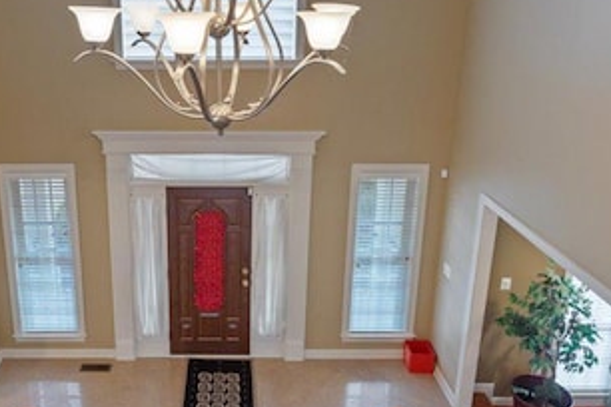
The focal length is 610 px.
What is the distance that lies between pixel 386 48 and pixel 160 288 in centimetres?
307

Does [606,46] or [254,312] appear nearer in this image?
[606,46]

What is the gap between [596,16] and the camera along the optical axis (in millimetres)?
3484

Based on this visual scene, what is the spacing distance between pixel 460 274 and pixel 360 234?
0.93 metres

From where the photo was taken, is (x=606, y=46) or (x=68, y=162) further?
(x=68, y=162)

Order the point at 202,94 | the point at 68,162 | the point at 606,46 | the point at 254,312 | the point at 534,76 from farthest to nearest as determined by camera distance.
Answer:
1. the point at 254,312
2. the point at 68,162
3. the point at 534,76
4. the point at 606,46
5. the point at 202,94

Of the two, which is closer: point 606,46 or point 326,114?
point 606,46

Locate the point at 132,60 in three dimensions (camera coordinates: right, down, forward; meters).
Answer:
(-1.48, -1.22, 5.00)

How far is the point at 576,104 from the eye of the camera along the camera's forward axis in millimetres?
3756

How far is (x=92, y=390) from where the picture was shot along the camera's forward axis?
564 cm

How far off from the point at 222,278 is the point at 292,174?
1277 mm

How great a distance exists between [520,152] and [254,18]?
9.11ft

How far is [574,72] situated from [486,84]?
4.10 ft

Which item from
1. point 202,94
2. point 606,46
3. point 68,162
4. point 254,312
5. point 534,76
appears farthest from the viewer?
point 254,312

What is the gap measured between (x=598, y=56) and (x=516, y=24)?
102cm

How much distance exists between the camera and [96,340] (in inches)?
235

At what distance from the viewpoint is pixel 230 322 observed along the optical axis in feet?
20.3

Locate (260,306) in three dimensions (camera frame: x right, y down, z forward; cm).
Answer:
(-47, 100, 617)

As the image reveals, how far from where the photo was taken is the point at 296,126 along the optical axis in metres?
5.43

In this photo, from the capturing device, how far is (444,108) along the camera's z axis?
5.62 meters

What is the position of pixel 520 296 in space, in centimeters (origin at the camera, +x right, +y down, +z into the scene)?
(185, 79, 590)

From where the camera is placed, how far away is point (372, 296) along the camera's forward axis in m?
6.29

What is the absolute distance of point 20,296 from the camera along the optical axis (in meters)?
5.73
